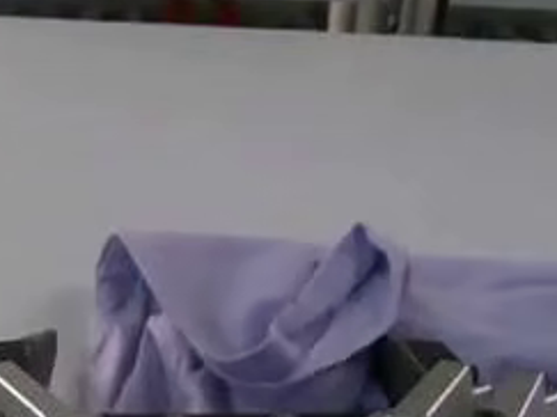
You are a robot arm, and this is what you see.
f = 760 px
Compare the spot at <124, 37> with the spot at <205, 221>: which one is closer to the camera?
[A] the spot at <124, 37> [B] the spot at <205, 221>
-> B
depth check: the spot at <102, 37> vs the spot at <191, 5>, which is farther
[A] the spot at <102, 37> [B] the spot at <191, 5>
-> B
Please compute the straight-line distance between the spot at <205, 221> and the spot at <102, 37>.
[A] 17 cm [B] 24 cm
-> B
